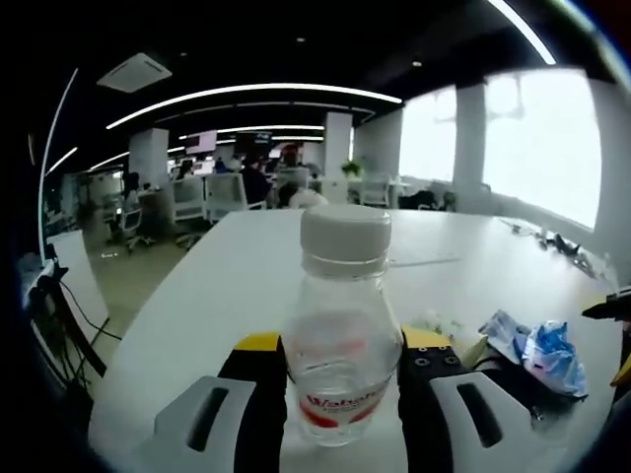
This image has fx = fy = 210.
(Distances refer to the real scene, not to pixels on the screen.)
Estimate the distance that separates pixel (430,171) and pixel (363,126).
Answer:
341.6 cm
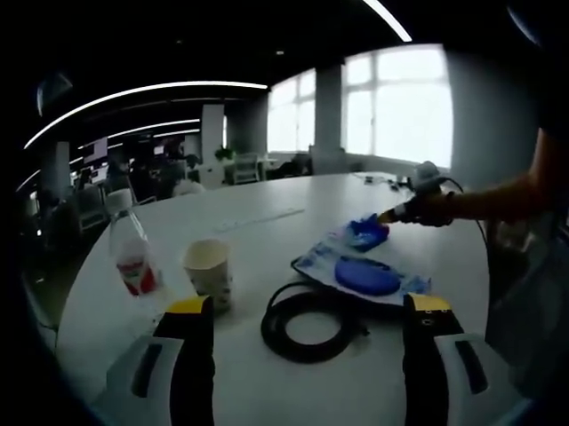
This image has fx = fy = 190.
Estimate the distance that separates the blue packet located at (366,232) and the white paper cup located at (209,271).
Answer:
35.2 cm
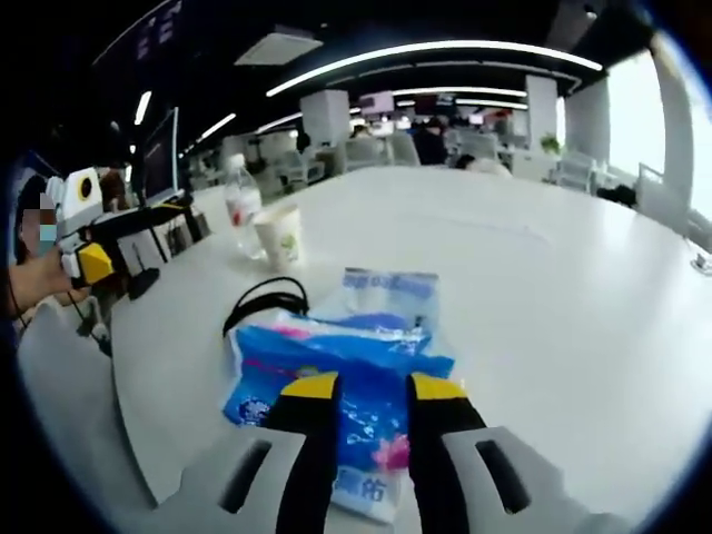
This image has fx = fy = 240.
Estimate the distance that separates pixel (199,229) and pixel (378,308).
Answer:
75.1 cm
